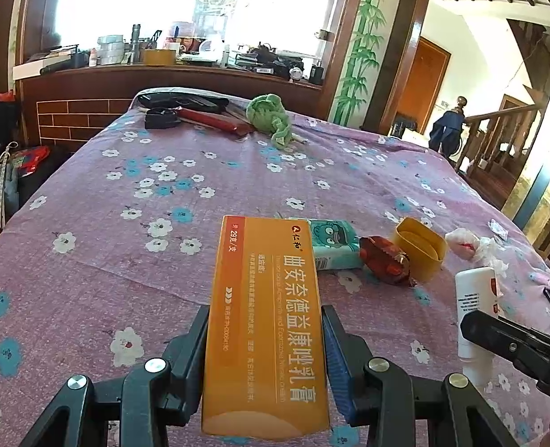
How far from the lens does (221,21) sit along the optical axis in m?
0.772

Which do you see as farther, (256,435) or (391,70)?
(391,70)

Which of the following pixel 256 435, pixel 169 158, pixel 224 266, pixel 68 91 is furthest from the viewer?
pixel 68 91

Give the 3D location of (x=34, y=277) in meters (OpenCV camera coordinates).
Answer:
(-0.182, 0.038, 0.145)

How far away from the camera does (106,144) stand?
1.117 ft

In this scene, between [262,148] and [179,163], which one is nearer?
[179,163]

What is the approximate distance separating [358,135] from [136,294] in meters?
0.643

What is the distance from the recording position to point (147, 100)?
50.5cm

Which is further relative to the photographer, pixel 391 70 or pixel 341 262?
pixel 391 70

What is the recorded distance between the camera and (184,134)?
0.435 metres

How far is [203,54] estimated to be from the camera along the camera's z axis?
75.0cm

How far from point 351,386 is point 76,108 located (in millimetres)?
1084

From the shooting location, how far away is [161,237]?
221 mm

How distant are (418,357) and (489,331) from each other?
7.4 cm

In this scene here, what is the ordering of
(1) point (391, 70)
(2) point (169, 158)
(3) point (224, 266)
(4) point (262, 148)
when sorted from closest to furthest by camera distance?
(3) point (224, 266) < (2) point (169, 158) < (4) point (262, 148) < (1) point (391, 70)

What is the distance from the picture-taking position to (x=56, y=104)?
0.704 metres

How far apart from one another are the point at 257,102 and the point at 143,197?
0.335 metres

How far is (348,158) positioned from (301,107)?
439mm

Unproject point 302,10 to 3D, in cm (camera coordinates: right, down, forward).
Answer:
(10.7, -79.8, 79.4)

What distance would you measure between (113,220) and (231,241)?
0.162 metres

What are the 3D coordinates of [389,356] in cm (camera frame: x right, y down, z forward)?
(8.5, 9.6, 17.1)

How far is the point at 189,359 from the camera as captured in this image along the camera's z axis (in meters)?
0.078

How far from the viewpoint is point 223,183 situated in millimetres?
320
